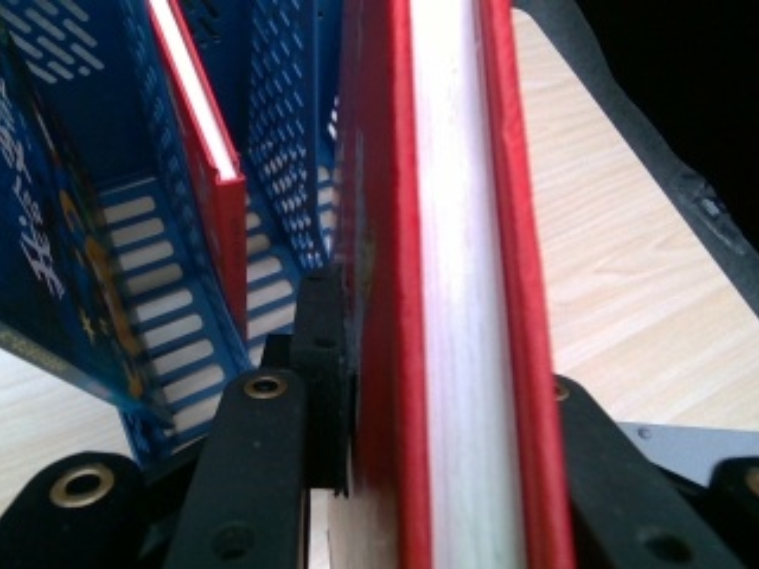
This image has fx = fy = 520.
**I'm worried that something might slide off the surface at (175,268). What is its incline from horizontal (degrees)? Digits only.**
2

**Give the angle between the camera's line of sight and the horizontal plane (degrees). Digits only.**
64

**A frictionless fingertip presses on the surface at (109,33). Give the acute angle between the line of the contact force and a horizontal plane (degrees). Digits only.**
1

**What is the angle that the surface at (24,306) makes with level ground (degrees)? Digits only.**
87

